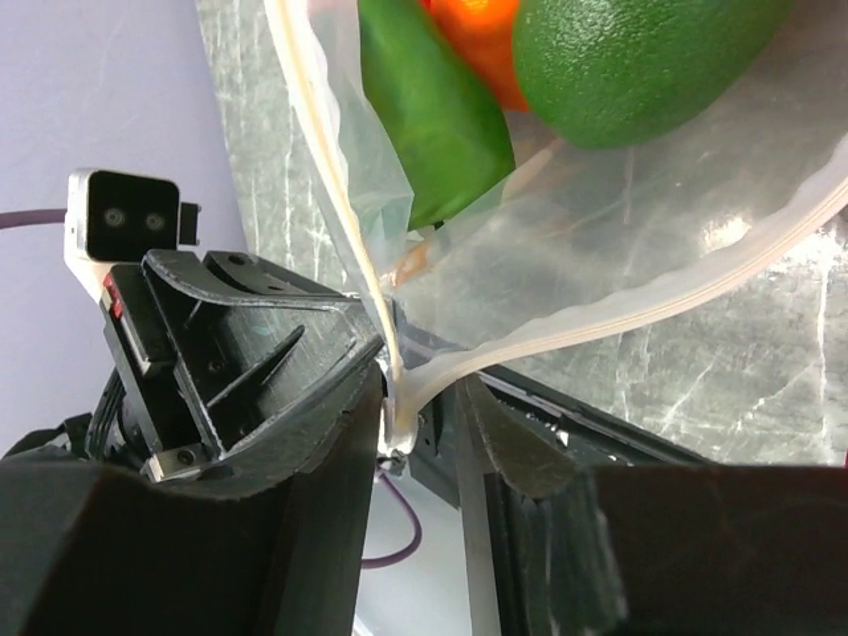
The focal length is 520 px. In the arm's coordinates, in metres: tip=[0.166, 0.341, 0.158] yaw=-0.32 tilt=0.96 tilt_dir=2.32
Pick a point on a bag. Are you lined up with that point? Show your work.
Bag: at (592, 244)
Going straight down, the gripper lands at: (415, 380)
Offset right in the image ≈ -0.044 m (measured parallel to the ground, though from here the point appears right of the landing spot)
Offset up in the image ≈ -0.002 m
Image right, in the arm's axes = (cos(yaw), sin(yaw)) = (cos(-0.32), sin(-0.32)) = (0.949, -0.315)
Image up, in the arm's axes = (-sin(yaw), cos(yaw)) = (0.315, 0.949)
Move = offset right * image right + offset up * image up = -0.044 * (0.949, -0.315) + (-0.002) * (0.315, 0.949) = (-0.042, 0.012) m
New position = tip + move = (0.166, 0.341) + (-0.042, 0.012) = (0.124, 0.353) m
Distance to move = sqrt((-0.042)^2 + 0.012^2) = 0.044 m
Lined up (within 0.02 m)? 0.044 >= 0.02, so no
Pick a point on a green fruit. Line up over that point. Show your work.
Green fruit: at (614, 72)
Going straight down, the gripper lands at: (415, 380)
Offset right in the image ≈ 0.019 m
Offset up in the image ≈ 0.080 m
Image right, in the arm's axes = (cos(yaw), sin(yaw)) = (cos(-0.32), sin(-0.32)) = (0.949, -0.315)
Image up, in the arm's axes = (-sin(yaw), cos(yaw)) = (0.315, 0.949)
Move = offset right * image right + offset up * image up = 0.019 * (0.949, -0.315) + 0.080 * (0.315, 0.949) = (0.043, 0.070) m
New position = tip + move = (0.166, 0.341) + (0.043, 0.070) = (0.209, 0.411) m
Distance to move = sqrt(0.043^2 + 0.070^2) = 0.082 m
Lined up to begin with (within 0.02 m)? 0.082 >= 0.02, so no
